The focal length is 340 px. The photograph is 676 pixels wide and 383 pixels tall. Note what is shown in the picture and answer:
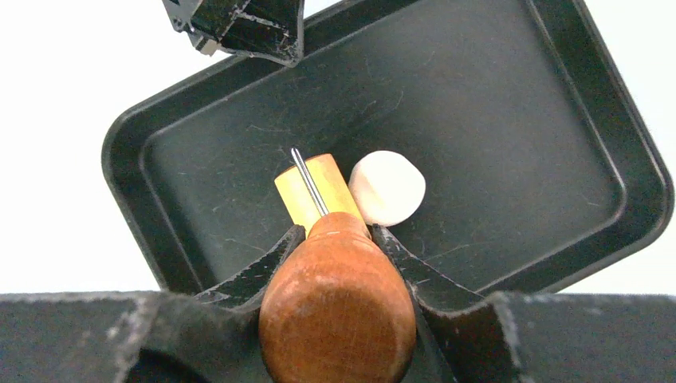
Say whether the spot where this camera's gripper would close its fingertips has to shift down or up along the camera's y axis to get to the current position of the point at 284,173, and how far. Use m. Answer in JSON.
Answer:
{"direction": "up", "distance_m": 0.029}

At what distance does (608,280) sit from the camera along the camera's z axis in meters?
0.25

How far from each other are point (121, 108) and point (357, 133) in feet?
0.58

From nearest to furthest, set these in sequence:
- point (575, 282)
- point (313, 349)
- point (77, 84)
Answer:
point (313, 349)
point (575, 282)
point (77, 84)

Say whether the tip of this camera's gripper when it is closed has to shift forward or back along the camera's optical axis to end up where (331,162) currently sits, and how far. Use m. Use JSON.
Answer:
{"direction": "forward", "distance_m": 0.062}

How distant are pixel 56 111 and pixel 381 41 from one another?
0.25m

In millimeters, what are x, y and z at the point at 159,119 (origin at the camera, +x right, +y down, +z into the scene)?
(-129, -53, 244)

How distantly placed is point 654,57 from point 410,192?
21.4 centimetres

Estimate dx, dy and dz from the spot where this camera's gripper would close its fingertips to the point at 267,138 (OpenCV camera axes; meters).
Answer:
(-0.053, -0.057, 0.103)

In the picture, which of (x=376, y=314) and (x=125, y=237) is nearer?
(x=376, y=314)

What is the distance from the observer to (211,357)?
0.137 ft

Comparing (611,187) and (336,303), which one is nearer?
(336,303)

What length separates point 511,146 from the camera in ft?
0.83

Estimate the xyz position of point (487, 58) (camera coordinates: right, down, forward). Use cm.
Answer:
(10.9, -10.0, 25.3)

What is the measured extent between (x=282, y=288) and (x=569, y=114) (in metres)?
0.27

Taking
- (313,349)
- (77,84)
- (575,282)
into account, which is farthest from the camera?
(77,84)

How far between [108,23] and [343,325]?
0.978ft

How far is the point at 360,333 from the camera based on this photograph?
0.203 feet

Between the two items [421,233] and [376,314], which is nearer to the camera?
[376,314]

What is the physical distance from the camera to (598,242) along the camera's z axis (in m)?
0.24

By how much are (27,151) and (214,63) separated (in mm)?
154

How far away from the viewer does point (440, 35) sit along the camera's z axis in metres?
0.25

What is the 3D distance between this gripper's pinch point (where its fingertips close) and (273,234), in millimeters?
115

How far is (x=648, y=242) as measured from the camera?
22.8 centimetres

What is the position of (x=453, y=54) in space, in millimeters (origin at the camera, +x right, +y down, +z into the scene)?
(83, -103, 253)

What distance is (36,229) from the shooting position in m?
0.25

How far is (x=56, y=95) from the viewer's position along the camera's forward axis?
252mm
